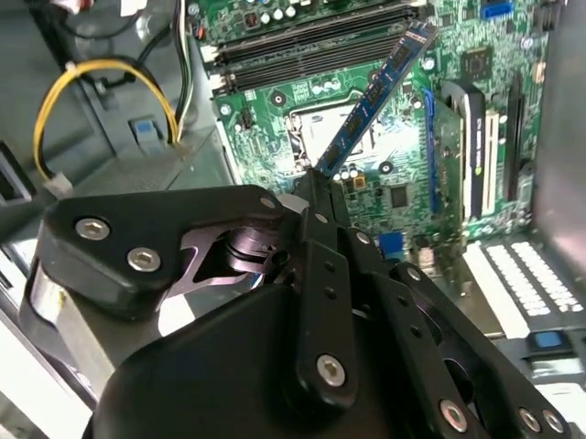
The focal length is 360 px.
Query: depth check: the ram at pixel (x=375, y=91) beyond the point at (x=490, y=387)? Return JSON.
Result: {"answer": true}
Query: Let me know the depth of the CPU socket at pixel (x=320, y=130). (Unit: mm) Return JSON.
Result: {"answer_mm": 289}
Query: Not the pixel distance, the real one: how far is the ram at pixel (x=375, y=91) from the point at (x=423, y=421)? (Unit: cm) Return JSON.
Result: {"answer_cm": 14.0}
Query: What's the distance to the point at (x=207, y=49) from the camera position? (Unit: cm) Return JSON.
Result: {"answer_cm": 25.4}
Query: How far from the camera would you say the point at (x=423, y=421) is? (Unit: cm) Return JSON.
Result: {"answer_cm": 6.2}
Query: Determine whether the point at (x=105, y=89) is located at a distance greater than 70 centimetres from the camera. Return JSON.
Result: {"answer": false}
